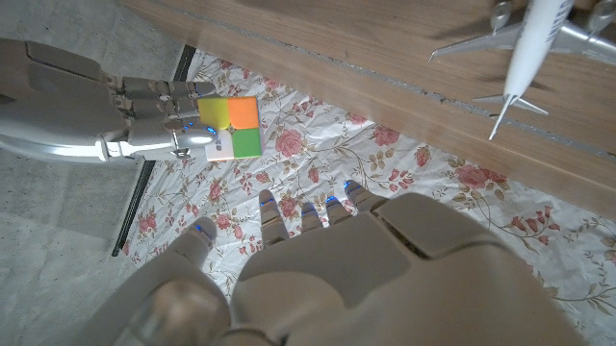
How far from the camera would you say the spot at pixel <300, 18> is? roughly 0.263 meters
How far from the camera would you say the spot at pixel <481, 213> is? roughly 0.461 meters
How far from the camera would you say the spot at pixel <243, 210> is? roughly 0.686 meters
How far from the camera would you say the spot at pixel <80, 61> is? roughly 0.192 meters
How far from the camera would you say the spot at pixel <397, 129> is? roughly 0.518 meters
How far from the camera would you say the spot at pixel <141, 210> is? roughly 0.895 meters
